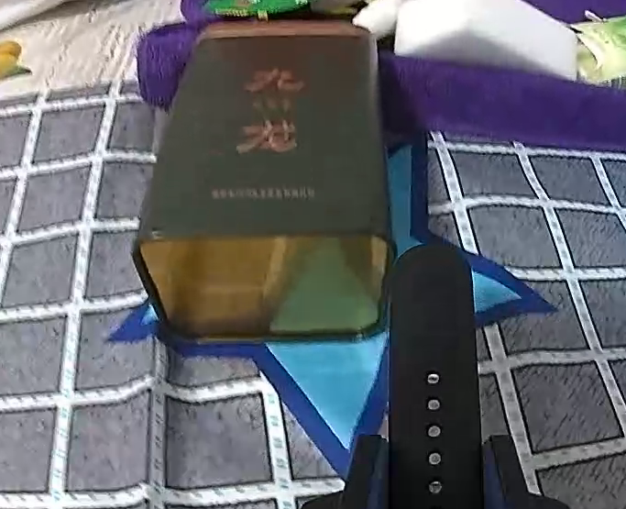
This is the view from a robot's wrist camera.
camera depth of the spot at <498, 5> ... 23 centimeters
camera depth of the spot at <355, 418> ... 18 centimeters
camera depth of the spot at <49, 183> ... 25 centimeters
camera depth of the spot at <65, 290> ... 22 centimeters
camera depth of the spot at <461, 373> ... 12 centimeters
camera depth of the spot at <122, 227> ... 24 centimeters
